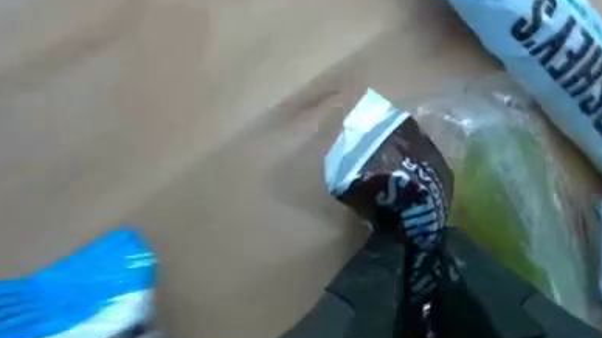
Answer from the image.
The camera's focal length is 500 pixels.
Give me the range from the camera to pixel (69, 188). Tell me briefly.
=> The scene depth at pixel (69, 188) is 8.8 centimetres.
Can you tell how far pixel (86, 253) is from the camera? Tell me briefly.
=> The picture puts pixel (86, 253) at a depth of 8.2 centimetres.
Camera distance of pixel (318, 208)? Tell me briefly.
=> The distance from the camera to pixel (318, 208) is 9.9 centimetres.
Determine the distance from pixel (126, 327) to pixel (69, 188). Answer in a sentence.
=> Measured point to point, pixel (126, 327) and pixel (69, 188) are 2.6 centimetres apart.
Of the two, pixel (456, 155) and pixel (126, 327), which is closest to the camera? Answer in a sentence.
=> Looking at pixel (456, 155) and pixel (126, 327), what sits nearer the lens is pixel (126, 327).
Is it pixel (36, 86) or pixel (531, 106) that's farther from the camera? Tell me briefly.
=> For pixel (36, 86) versus pixel (531, 106), the deeper object is pixel (531, 106).
How far from pixel (531, 106) is pixel (86, 253)? Answer in a sentence.
=> Measured point to point, pixel (86, 253) and pixel (531, 106) are 9.6 centimetres apart.
